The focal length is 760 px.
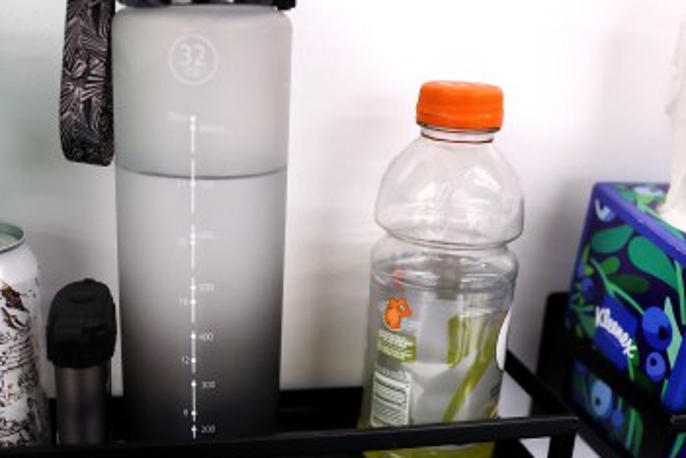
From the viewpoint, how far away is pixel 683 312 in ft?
1.60

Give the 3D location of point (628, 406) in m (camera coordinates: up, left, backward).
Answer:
(-0.12, -0.19, -0.53)

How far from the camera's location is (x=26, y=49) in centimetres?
49

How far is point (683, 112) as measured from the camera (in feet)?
1.92

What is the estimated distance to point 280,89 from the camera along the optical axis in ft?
1.39

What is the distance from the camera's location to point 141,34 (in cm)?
39

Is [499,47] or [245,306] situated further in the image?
[499,47]

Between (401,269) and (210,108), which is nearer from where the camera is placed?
(210,108)

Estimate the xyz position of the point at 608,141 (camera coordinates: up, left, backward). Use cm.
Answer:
(7, -21, -63)

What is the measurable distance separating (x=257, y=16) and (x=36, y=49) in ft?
0.59

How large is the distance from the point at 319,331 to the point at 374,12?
243 mm

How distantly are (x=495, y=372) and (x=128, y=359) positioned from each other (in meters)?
0.24

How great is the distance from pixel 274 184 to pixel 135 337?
12 cm

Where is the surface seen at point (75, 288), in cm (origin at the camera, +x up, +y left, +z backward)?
(-4, 16, -44)

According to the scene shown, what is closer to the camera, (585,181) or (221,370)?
(221,370)

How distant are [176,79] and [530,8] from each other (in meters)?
0.30

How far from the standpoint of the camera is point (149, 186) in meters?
0.41

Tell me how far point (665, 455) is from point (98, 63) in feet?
1.39

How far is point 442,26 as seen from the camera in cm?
56

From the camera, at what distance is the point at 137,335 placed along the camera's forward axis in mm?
443

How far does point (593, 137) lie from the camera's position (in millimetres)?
625
